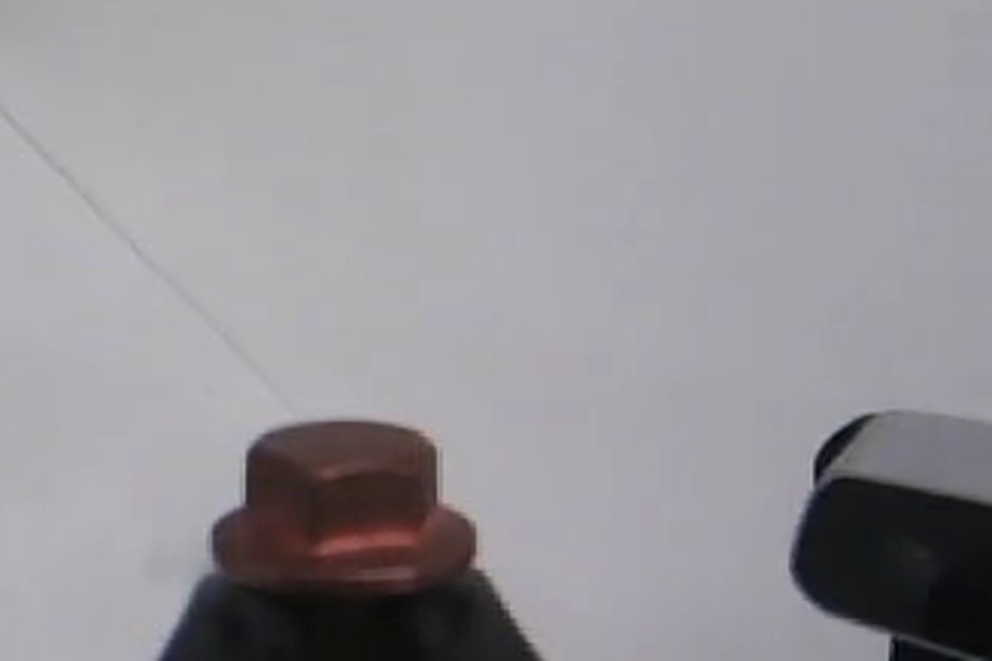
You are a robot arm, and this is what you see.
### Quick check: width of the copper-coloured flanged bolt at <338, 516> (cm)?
About 1.6 centimeters.

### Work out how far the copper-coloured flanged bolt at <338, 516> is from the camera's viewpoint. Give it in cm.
About 10.8 centimeters.

